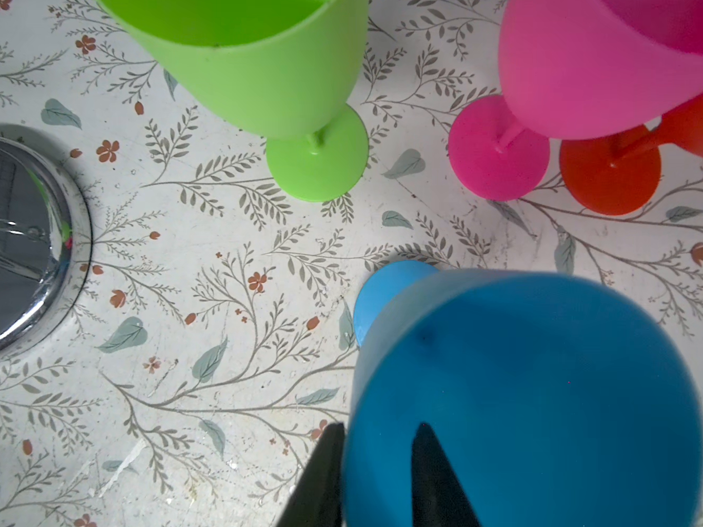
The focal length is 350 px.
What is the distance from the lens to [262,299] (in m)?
0.257

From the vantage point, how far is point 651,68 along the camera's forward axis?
0.091 metres

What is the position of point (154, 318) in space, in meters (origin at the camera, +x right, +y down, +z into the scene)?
(-0.135, 0.035, 0.261)

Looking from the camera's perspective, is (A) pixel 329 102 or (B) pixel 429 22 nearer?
(A) pixel 329 102

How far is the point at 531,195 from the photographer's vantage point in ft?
0.811

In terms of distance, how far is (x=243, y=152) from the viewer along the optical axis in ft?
0.864

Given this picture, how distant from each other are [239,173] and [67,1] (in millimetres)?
187

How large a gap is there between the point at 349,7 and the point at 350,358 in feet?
0.653

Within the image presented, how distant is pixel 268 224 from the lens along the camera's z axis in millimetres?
259

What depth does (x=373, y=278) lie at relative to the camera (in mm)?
249

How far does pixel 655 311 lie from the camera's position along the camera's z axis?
0.236 m

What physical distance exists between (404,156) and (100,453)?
0.281m

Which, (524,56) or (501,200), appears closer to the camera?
(524,56)

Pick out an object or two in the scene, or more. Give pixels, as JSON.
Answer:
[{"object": "blue glass", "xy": [550, 397]}]

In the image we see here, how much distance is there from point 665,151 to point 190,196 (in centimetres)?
35.1

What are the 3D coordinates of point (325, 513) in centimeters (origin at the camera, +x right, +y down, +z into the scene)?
(-0.4, 4.2, 6.8)

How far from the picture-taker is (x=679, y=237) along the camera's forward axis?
0.780ft

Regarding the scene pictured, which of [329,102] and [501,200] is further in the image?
[501,200]
